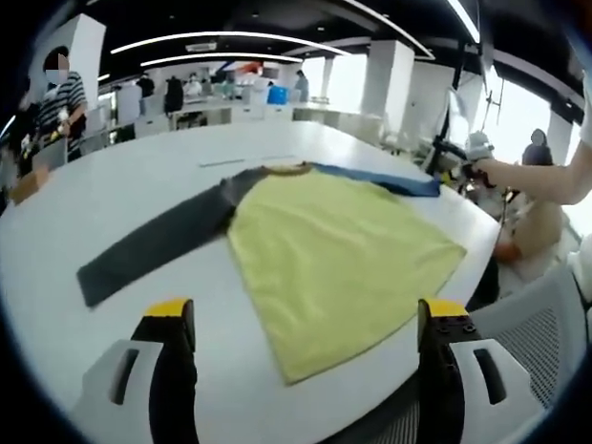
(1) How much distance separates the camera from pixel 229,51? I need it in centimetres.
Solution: 412.8
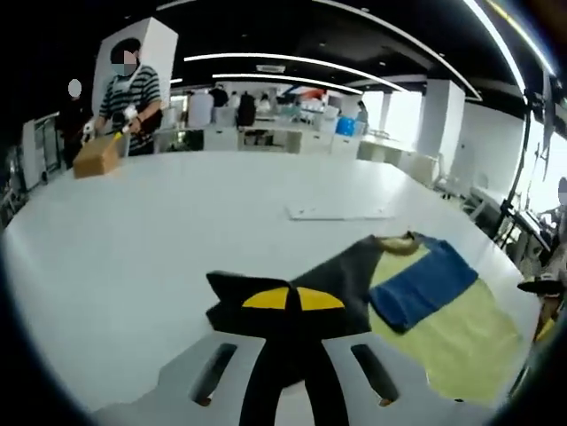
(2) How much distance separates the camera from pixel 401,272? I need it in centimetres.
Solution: 27.4
